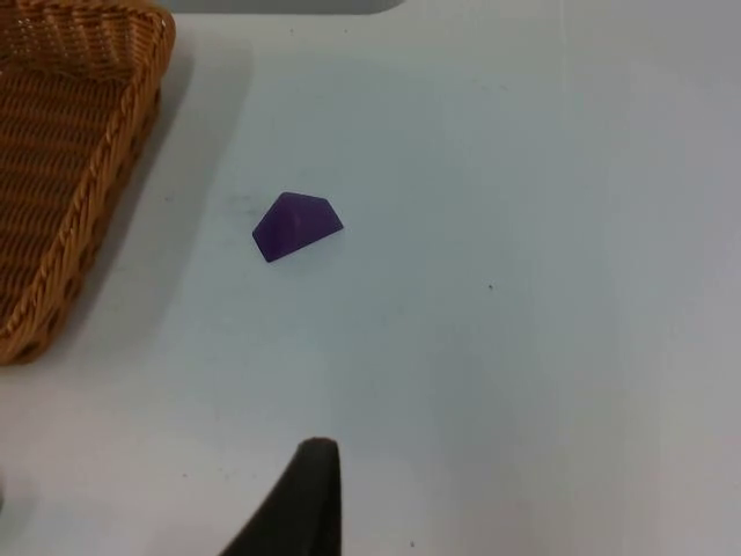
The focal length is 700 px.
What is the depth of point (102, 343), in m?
0.461
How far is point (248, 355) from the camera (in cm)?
45.2
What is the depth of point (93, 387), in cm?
44.7
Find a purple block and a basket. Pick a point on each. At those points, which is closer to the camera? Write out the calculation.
Purple block: pixel (296, 220), depth ≈ 46.8 cm
Basket: pixel (83, 63), depth ≈ 54.8 cm
Compare the depths: 46.8 < 54.8
Closer: purple block
